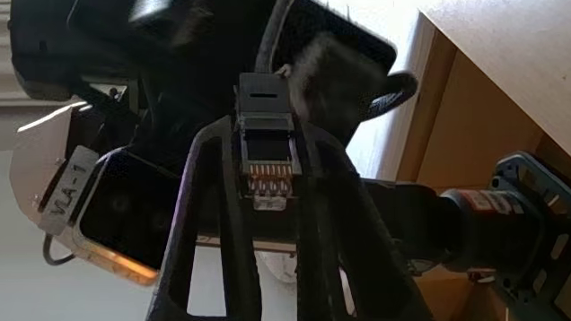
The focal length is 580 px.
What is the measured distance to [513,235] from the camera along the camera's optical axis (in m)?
0.588

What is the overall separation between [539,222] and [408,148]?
0.878m

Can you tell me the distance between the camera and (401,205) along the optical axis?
56.7 centimetres

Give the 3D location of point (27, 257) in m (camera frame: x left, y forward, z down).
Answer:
(0.955, 2.035, 0.359)

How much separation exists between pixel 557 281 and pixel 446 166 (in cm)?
95.3

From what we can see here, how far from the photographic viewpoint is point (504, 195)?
2.023ft

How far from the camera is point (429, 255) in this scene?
57.5 cm

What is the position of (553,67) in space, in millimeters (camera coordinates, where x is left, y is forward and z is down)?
(-213, 499, -75)

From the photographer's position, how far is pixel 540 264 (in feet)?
1.956

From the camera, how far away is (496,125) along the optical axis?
57.93 inches

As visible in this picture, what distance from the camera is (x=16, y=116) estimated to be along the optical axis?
8.357 feet

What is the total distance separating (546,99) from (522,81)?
0.034 m

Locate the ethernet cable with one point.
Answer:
(266,143)

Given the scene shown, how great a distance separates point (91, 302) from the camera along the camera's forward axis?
74.95 inches
